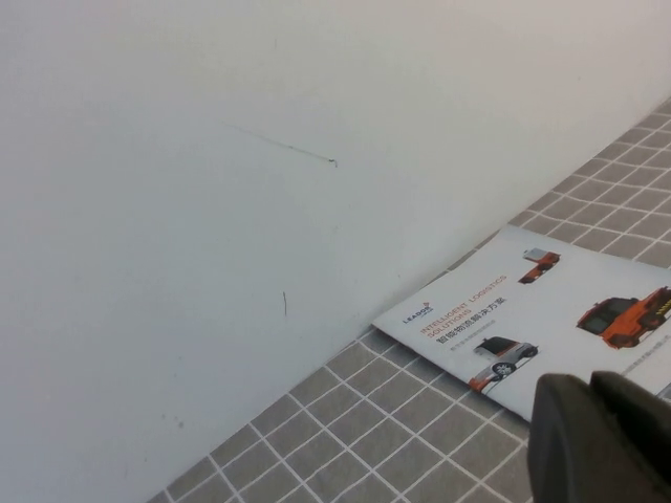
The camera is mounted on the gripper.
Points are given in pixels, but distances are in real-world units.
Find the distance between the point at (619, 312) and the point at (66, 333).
approximately 482 mm

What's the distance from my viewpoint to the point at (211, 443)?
approximately 622 mm

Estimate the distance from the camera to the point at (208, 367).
approximately 599 mm

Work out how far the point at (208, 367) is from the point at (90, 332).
approximately 120 mm

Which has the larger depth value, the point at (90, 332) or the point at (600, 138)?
the point at (600, 138)

